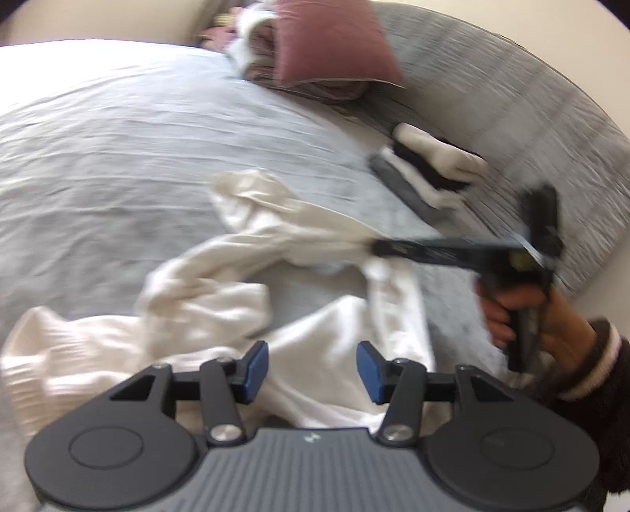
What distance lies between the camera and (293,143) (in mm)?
527

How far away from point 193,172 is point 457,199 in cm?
57.8

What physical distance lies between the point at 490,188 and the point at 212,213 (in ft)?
2.709

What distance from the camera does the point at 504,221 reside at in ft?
2.361

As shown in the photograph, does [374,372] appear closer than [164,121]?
Yes

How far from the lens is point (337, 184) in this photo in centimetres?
48.1

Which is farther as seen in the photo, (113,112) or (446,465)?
(113,112)

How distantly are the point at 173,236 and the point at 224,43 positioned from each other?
1792mm

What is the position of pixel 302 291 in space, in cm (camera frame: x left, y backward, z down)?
(0.8, -26.2, 1.2)

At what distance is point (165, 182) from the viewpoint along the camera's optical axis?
11.09 inches

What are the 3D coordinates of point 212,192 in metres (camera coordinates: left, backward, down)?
(0.111, -0.306, -0.095)

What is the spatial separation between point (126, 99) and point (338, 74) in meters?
0.640

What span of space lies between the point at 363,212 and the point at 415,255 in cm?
21.3

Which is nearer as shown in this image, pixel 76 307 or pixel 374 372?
pixel 374 372

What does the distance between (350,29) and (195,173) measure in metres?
0.786

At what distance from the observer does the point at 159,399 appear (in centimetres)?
7.1

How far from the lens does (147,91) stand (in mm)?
448

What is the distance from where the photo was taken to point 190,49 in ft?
3.287

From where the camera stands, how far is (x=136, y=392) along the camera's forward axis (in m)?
0.078

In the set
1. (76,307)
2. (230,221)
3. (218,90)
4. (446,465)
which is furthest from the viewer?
(218,90)

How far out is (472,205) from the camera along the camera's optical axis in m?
0.782

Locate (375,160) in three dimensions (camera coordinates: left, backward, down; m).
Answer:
(-0.140, -0.606, -0.260)

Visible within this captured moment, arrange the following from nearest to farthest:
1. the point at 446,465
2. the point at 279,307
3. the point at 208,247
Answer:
the point at 446,465 → the point at 208,247 → the point at 279,307
